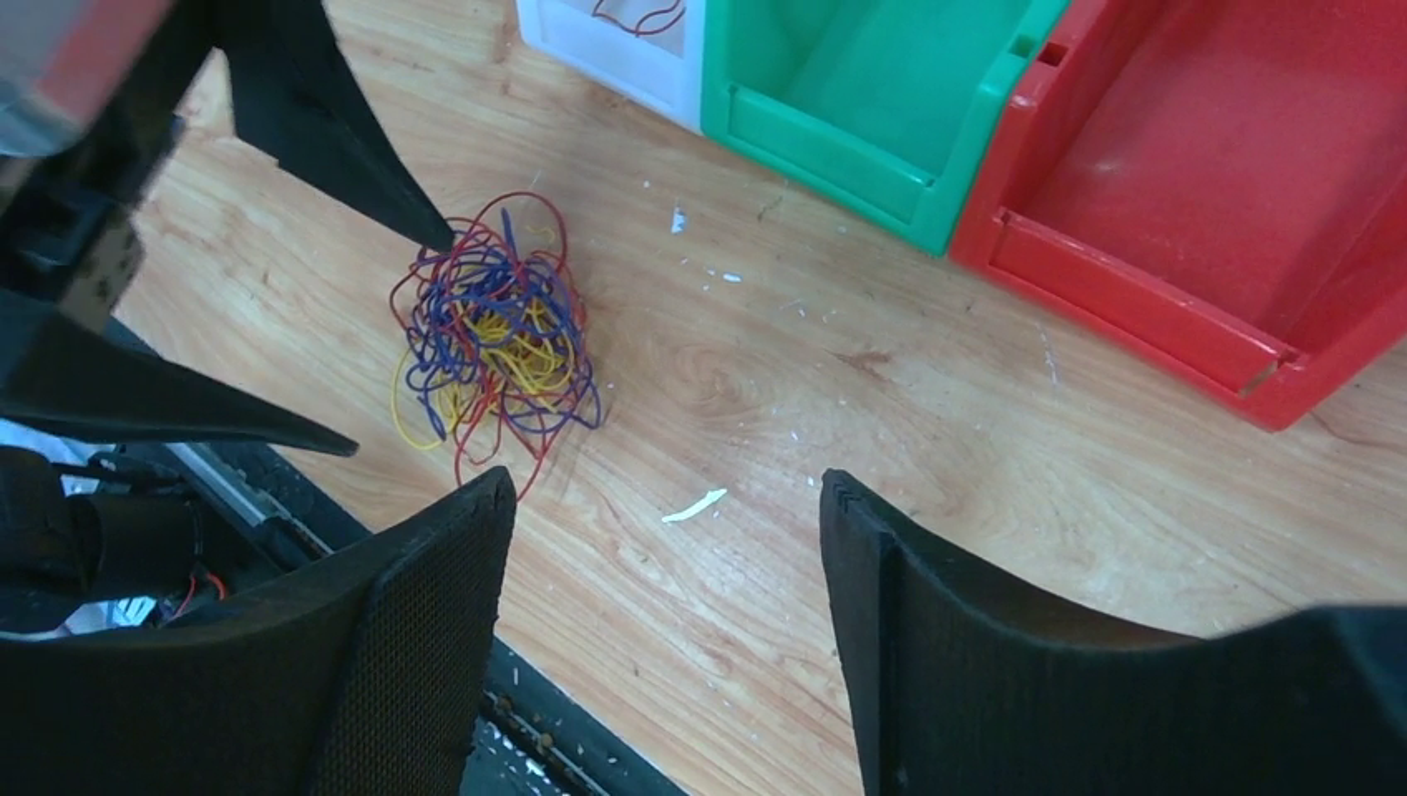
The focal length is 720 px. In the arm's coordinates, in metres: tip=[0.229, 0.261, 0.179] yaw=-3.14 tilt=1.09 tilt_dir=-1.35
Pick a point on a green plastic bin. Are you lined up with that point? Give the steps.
Green plastic bin: pixel (856, 87)
Spot straight below the gripper: (835, 505)
Error right in the picture ≈ 0.018 m
Error up in the picture ≈ 0.184 m
Picture right, in the arm's axes = (cos(yaw), sin(yaw)) = (cos(-3.14), sin(-3.14)) = (-1.000, -0.002)
Picture up, in the arm's axes = (-sin(yaw), cos(yaw)) = (0.002, -1.000)
Move = error right × picture right + error up × picture up = 0.018 × (-1.000, -0.002) + 0.184 × (0.002, -1.000) = (-0.018, -0.184) m
Goal = tip + move = (0.229, 0.261) + (-0.018, -0.184) = (0.211, 0.077) m
Distance to move = √((-0.018)² + (-0.184)²) = 0.185 m
Lined up (within 0.02 m)? 0.185 ≥ 0.02, so no
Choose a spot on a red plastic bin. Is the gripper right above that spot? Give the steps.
Red plastic bin: pixel (1185, 211)
Spot straight below the gripper: (835, 505)
Error right in the picture ≈ 0.136 m
Error up in the picture ≈ 0.106 m
Picture right, in the arm's axes = (cos(yaw), sin(yaw)) = (cos(-3.14), sin(-3.14)) = (-1.000, -0.002)
Picture up, in the arm's axes = (-sin(yaw), cos(yaw)) = (0.002, -1.000)
Move = error right × picture right + error up × picture up = 0.136 × (-1.000, -0.002) + 0.106 × (0.002, -1.000) = (-0.136, -0.106) m
Goal = tip + move = (0.229, 0.261) + (-0.136, -0.106) = (0.093, 0.155) m
Distance to move = √((-0.136)² + (-0.106)²) = 0.172 m
Lined up (within 0.02 m)? 0.172 ≥ 0.02, so no
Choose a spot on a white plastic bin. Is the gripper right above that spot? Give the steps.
White plastic bin: pixel (647, 65)
Spot straight below the gripper: (835, 505)
Error right in the picture ≈ -0.067 m
Error up in the picture ≈ 0.192 m
Picture right, in the arm's axes = (cos(yaw), sin(yaw)) = (cos(-3.14), sin(-3.14)) = (-1.000, -0.002)
Picture up, in the arm's axes = (-sin(yaw), cos(yaw)) = (0.002, -1.000)
Move = error right × picture right + error up × picture up = -0.067 × (-1.000, -0.002) + 0.192 × (0.002, -1.000) = (0.067, -0.192) m
Goal = tip + move = (0.229, 0.261) + (0.067, -0.192) = (0.296, 0.069) m
Distance to move = √(0.067² + (-0.192)²) = 0.203 m
Lined up (within 0.02 m)? 0.203 ≥ 0.02, so no
